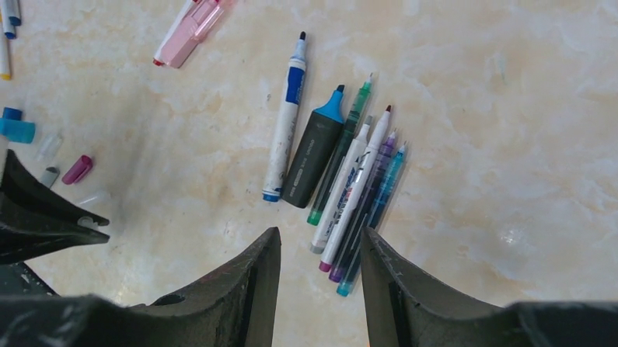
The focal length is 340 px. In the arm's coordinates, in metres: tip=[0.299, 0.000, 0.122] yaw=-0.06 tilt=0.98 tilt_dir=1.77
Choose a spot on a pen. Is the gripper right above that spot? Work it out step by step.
Pen: pixel (287, 119)
Going straight down, the gripper lands at: (374, 225)
Offset right in the image ~ -0.067 m
Offset up in the image ~ 0.082 m
Image right, in the arm's axes = (cos(yaw), sin(yaw)) = (cos(-0.06), sin(-0.06)) = (0.998, -0.060)
Image up, in the arm's axes = (-sin(yaw), cos(yaw)) = (0.060, 0.998)
Move = offset right * image right + offset up * image up = -0.067 * (0.998, -0.060) + 0.082 * (0.060, 0.998) = (-0.062, 0.086) m
Goal = tip + move = (0.299, 0.000) + (-0.062, 0.086) = (0.237, 0.086) m
Distance to move = sqrt((-0.062)**2 + 0.086**2) = 0.106 m
Lined up (within 0.02 m)? 0.106 >= 0.02, so no
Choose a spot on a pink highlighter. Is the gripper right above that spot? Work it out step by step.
Pink highlighter: pixel (200, 19)
Going straight down, the gripper lands at: (374, 225)
Offset right in the image ~ -0.157 m
Offset up in the image ~ 0.183 m
Image right, in the arm's axes = (cos(yaw), sin(yaw)) = (cos(-0.06), sin(-0.06)) = (0.998, -0.060)
Image up, in the arm's axes = (-sin(yaw), cos(yaw)) = (0.060, 0.998)
Move = offset right * image right + offset up * image up = -0.157 * (0.998, -0.060) + 0.183 * (0.060, 0.998) = (-0.146, 0.192) m
Goal = tip + move = (0.299, 0.000) + (-0.146, 0.192) = (0.153, 0.192) m
Distance to move = sqrt((-0.146)**2 + 0.192**2) = 0.241 m
Lined up (within 0.02 m)? 0.241 >= 0.02, so no
